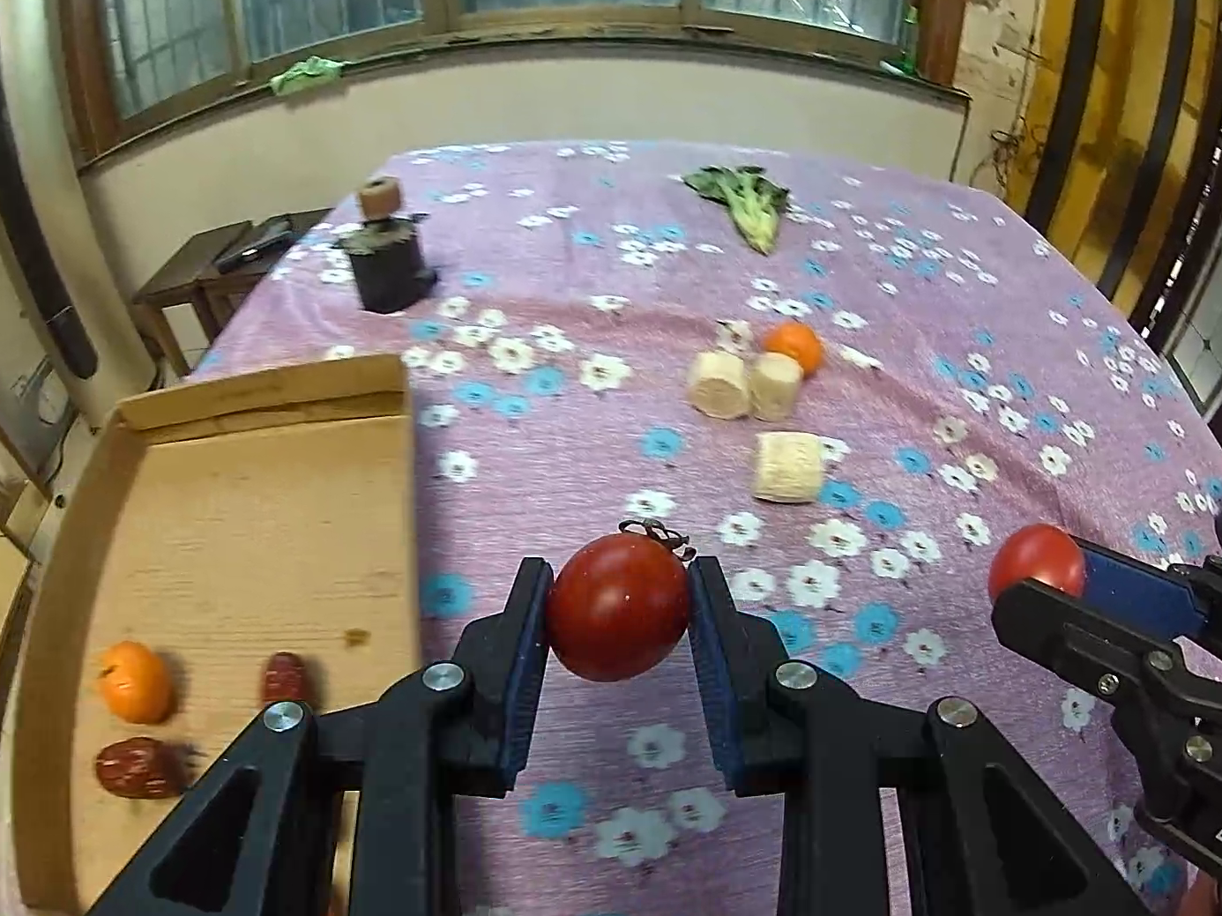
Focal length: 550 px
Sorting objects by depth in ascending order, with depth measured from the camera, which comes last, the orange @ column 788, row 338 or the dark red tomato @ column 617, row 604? the orange
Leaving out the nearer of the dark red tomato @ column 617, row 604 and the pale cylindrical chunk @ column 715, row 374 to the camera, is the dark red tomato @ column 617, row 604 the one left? no
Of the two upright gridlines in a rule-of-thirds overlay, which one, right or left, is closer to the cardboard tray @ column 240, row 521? left
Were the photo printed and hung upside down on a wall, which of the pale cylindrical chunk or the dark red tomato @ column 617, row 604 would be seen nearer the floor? the pale cylindrical chunk
